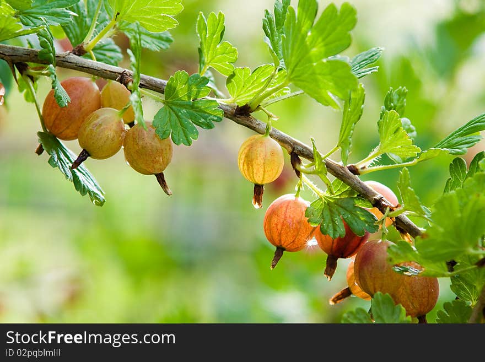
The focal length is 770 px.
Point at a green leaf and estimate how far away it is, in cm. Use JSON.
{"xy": [136, 76], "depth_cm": 24.9}
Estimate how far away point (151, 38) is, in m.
0.313
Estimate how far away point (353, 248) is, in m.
0.286
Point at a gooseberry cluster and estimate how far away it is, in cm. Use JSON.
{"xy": [347, 246], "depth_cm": 28.4}
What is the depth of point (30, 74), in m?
0.288
